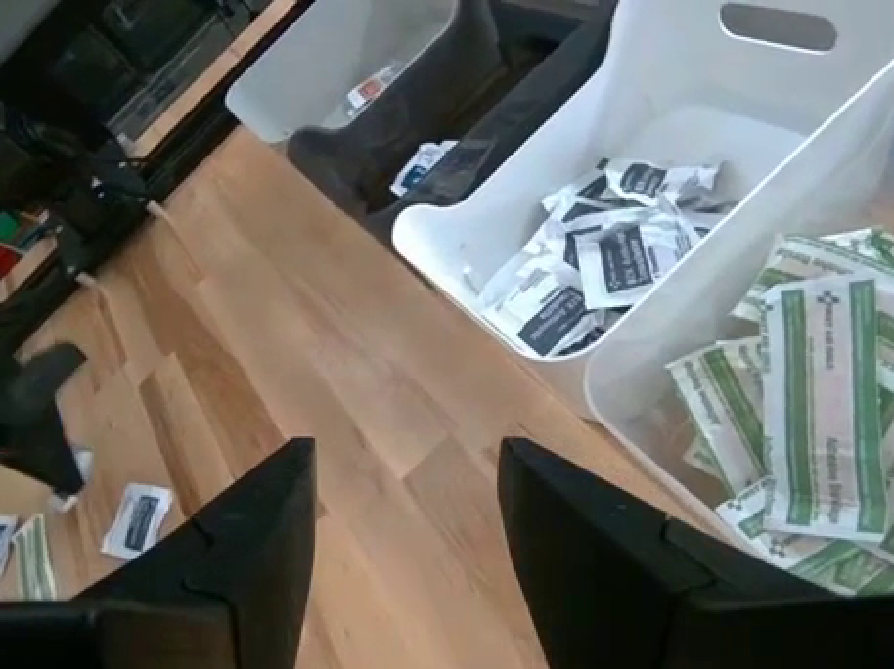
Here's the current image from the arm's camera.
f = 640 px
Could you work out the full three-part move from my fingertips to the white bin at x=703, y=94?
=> Move 7.0 in to the right, 2.6 in up and 10.8 in forward.
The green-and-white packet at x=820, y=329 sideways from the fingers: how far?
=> 6.0 in to the right.
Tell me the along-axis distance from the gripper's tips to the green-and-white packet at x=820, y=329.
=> Approximately 4.4 in.
